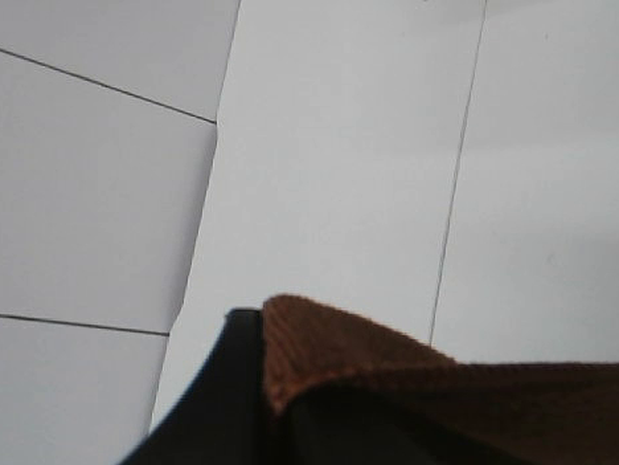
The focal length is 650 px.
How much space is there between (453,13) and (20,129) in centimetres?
65.7

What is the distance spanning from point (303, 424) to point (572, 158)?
0.638 metres

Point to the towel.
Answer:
[467, 396]

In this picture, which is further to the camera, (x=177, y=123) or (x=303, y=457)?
(x=177, y=123)

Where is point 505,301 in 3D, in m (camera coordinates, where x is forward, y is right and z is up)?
(0.689, 0.198, -0.069)

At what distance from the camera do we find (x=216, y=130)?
47.59 inches

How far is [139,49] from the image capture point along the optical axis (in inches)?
42.93

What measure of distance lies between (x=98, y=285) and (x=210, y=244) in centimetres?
20.7

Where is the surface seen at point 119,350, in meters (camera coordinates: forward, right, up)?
(1.113, -0.323, -0.200)

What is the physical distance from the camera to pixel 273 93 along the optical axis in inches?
43.45

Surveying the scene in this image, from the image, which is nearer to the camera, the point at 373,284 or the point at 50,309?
the point at 373,284

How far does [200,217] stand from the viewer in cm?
120.2

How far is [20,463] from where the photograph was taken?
1.026 meters

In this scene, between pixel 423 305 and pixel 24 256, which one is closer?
pixel 423 305

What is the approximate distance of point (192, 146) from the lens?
3.841 ft

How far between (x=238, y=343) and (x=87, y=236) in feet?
3.357

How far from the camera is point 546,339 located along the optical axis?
2.126 feet

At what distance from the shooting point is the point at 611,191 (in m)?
0.623
